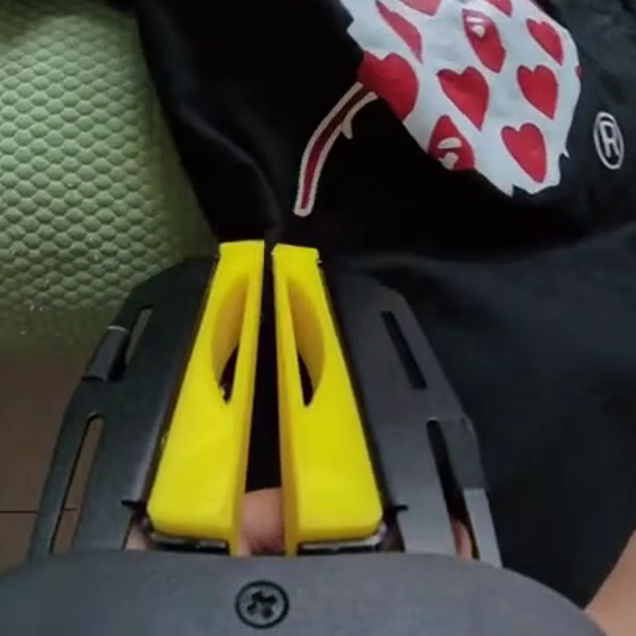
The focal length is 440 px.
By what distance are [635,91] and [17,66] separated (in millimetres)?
449

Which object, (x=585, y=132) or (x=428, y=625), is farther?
(x=585, y=132)

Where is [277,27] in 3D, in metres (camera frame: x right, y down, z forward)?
(-0.016, -0.129, 0.168)

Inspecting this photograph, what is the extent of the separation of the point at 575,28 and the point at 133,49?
0.337 m

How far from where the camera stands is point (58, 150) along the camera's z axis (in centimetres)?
16.0

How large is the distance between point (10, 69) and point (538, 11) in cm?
34.9

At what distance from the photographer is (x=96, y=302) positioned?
200mm

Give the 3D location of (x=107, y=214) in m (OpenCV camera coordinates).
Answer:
(-0.094, -0.045, 0.178)

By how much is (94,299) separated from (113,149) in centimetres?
7.4

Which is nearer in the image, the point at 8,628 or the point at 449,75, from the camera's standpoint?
the point at 8,628

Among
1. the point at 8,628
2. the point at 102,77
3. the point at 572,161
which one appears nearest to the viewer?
the point at 8,628

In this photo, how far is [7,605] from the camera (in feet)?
0.143

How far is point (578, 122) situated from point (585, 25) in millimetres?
114

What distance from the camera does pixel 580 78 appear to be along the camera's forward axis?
26.8 cm

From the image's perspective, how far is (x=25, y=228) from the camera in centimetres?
16.4

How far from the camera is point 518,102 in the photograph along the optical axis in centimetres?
24.2

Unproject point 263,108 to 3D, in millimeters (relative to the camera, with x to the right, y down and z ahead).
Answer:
(-23, -92, 178)

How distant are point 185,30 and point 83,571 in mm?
198

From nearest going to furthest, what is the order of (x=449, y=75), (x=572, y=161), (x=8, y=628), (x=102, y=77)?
(x=8, y=628) → (x=102, y=77) → (x=449, y=75) → (x=572, y=161)

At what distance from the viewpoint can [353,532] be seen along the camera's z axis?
2.66 inches

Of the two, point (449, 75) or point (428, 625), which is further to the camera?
point (449, 75)

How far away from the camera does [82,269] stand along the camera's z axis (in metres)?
0.185

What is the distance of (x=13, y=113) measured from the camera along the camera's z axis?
0.483ft
